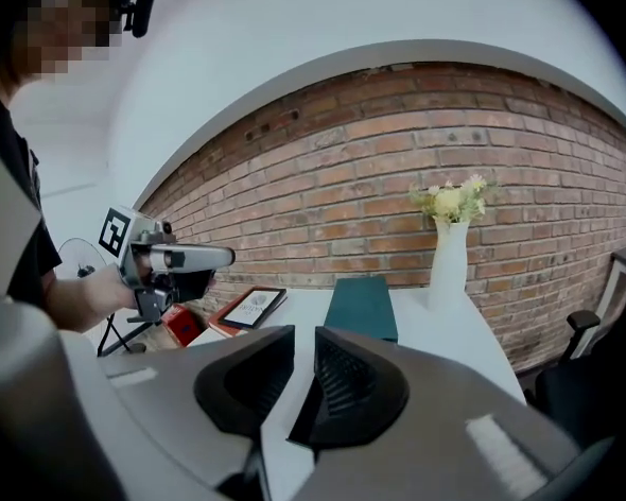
Need depth of the spot at (x=298, y=265) from the camera. -> It's 61.2 centimetres away.
What's the distance from my viewpoint to the spot at (x=221, y=155)? -> Around 57.0 centimetres.
what is distance of the spot at (x=376, y=346) to the camera -> Roughly 7.3 centimetres from the viewpoint.
am i right that the spot at (x=368, y=143) is further from camera than the spot at (x=179, y=211)
(yes/no) -> no
What's the camera's distance to the spot at (x=277, y=150)? -> Roughly 49.1 centimetres from the viewpoint.
